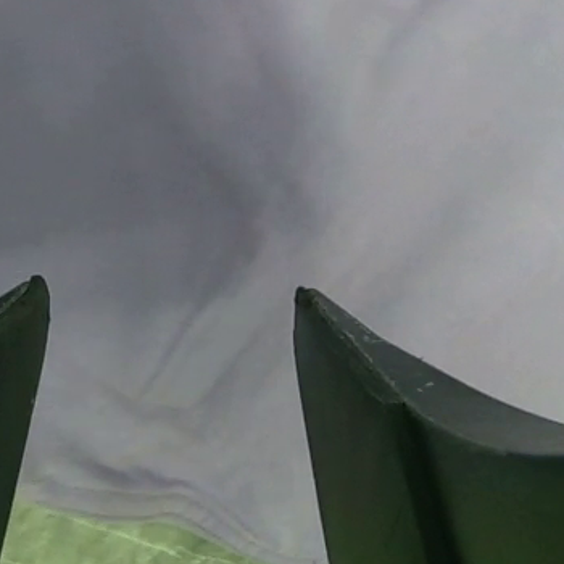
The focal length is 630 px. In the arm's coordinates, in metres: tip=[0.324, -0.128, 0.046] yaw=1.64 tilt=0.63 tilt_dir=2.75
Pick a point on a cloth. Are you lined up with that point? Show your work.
Cloth: pixel (194, 76)
Going straight down, the gripper lands at: (136, 247)
Gap right in the picture ≈ 0.016 m
Gap up in the picture ≈ 0.048 m
Picture right, in the arm's axes = (cos(yaw), sin(yaw)) = (cos(1.64), sin(1.64)) = (-0.069, 0.998)
Picture up, in the arm's axes = (-sin(yaw), cos(yaw)) = (-0.998, -0.069)
Move = gap right · picture right + gap up · picture up = 0.016 · (-0.069, 0.998) + 0.048 · (-0.998, -0.069) = (-0.049, 0.013) m
New position = tip + move = (0.324, -0.128) + (-0.049, 0.013) = (0.275, -0.115) m
Distance to move = √((-0.049)² + 0.013²) = 0.051 m
Lined up (within 0.02 m)? 0.051 ≥ 0.02, so no
